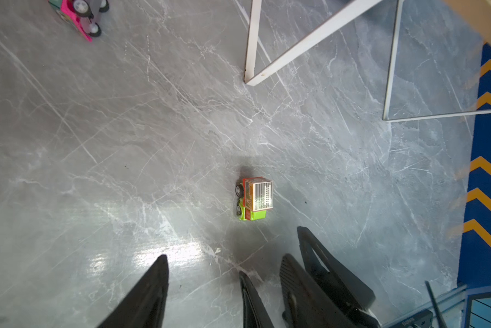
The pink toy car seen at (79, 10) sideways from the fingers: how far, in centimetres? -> 10.7 to the left
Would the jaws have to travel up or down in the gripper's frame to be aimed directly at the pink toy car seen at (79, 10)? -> up
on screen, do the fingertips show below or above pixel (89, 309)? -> above
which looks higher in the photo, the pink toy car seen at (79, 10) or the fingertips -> the pink toy car seen at (79, 10)
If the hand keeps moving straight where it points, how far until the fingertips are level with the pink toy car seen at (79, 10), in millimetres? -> 110
